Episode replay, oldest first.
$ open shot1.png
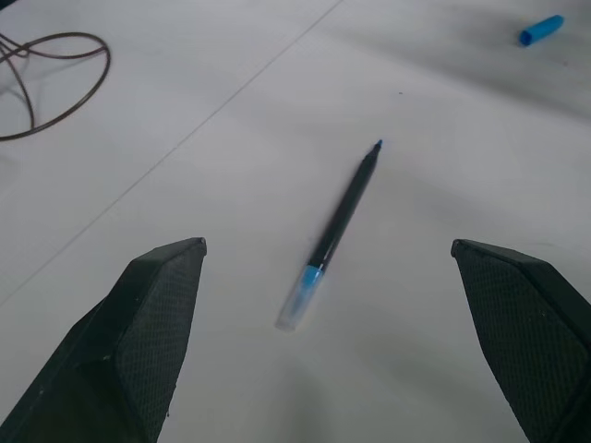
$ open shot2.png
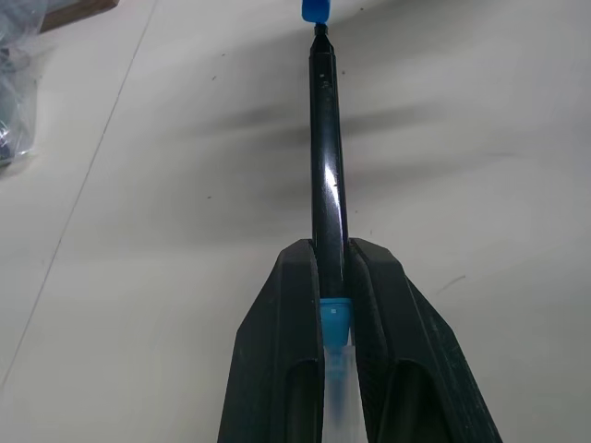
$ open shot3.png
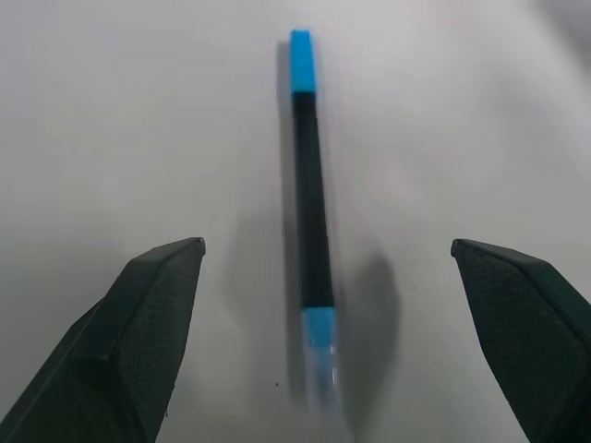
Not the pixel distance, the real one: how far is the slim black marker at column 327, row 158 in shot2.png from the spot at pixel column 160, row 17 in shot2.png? 0.36 m.
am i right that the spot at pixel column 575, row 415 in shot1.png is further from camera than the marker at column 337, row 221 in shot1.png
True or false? False.
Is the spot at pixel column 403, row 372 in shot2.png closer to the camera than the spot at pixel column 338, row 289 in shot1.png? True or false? True.
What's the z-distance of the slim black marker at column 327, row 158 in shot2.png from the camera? 0.10 m.
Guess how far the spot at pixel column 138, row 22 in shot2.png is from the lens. 0.38 m.
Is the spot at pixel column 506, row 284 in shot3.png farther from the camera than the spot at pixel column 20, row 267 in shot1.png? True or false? False.
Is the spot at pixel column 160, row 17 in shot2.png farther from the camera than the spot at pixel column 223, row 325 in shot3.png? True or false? True.
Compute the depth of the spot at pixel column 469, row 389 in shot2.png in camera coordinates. 0.06 m.
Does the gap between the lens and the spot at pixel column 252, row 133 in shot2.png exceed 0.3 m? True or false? False.
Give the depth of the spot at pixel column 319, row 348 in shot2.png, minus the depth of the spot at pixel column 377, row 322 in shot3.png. -0.06 m.
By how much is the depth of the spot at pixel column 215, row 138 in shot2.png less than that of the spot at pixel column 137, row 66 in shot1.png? 0.11 m.
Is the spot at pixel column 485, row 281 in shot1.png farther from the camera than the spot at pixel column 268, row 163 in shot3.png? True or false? False.
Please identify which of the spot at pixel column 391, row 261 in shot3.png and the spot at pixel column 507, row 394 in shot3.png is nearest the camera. The spot at pixel column 507, row 394 in shot3.png.
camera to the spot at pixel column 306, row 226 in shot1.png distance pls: 0.22 m.
